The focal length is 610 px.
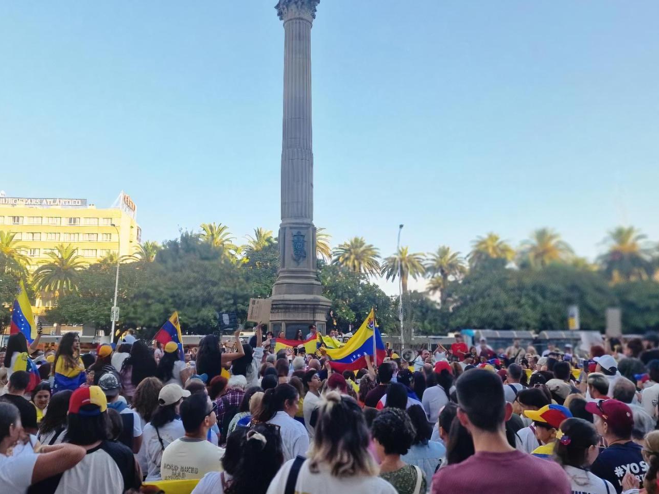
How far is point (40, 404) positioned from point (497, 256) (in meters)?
6.04

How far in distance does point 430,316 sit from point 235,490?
1744mm

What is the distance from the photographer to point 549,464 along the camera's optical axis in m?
2.85

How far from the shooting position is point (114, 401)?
6.17 meters

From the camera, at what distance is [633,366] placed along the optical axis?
24.5ft

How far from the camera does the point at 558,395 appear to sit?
25.4 feet

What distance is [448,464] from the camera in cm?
367

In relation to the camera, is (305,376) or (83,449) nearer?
(83,449)

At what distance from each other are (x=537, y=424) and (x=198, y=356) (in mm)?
5522

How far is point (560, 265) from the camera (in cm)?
236

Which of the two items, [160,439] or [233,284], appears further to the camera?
[233,284]

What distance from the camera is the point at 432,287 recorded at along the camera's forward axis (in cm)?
407

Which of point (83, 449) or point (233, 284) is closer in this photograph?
point (83, 449)

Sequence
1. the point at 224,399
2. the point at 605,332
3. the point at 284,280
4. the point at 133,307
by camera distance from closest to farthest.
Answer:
the point at 605,332 → the point at 224,399 → the point at 284,280 → the point at 133,307

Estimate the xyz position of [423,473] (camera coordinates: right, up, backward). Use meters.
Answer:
(0.60, -1.46, -3.94)

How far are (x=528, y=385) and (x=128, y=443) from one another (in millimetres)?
6288

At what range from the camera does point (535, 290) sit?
2656mm

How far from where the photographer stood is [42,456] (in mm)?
3552

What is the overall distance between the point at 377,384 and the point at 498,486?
641cm

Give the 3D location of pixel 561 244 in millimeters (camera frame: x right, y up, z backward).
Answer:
(874, 11, -2331)

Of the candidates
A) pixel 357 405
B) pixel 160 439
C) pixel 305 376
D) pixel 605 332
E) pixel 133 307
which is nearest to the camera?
pixel 605 332

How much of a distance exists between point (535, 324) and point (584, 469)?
1847 millimetres

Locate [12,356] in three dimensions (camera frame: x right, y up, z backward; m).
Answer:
(-4.98, -1.73, -9.26)
